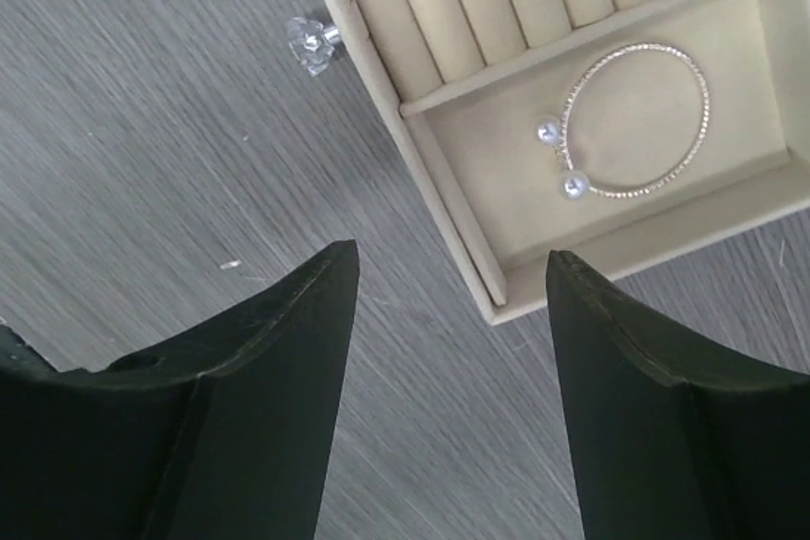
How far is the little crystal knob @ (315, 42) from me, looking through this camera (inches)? 7.5
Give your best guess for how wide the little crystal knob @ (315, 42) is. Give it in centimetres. 1.5
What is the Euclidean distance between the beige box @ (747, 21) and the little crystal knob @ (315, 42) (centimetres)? 14.6
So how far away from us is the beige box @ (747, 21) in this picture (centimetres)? 19.5
